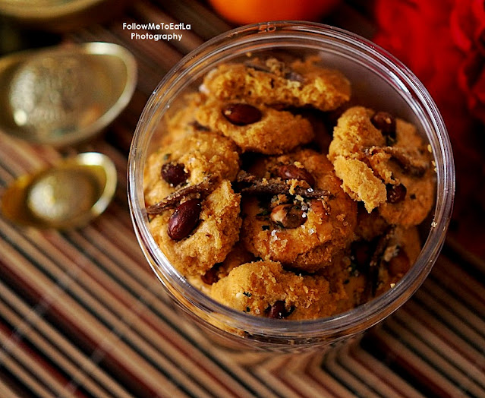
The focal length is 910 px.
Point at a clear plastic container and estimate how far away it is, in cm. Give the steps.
Pixel: (369, 93)
Opposite edges: (255, 348), (330, 26)
Apparent size = √((330 − 255)² + (348 − 26)²) = 331 px
Actual size ≈ 10.9 cm
Depth = focal length × actual size ÷ apparent size = 910 × 10.9 ÷ 331 = 30.0 cm
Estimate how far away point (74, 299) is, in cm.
35.3
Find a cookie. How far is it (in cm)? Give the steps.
Pixel: (279, 83)
Opposite edges: (205, 80), (349, 87)
Apparent size = √((349 − 205)² + (87 − 80)²) = 144 px
Actual size ≈ 4.8 cm
Depth = focal length × actual size ÷ apparent size = 910 × 4.8 ÷ 144 = 30.3 cm
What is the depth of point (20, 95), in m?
0.383
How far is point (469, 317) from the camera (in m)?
0.339
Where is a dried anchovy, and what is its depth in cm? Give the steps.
Pixel: (275, 187)
Opposite edges: (237, 181), (330, 196)
Apparent size = √((330 − 237)² + (196 − 181)²) = 94 px
Actual size ≈ 3.0 cm
Depth = focal length × actual size ÷ apparent size = 910 × 3.0 ÷ 94 = 29.0 cm
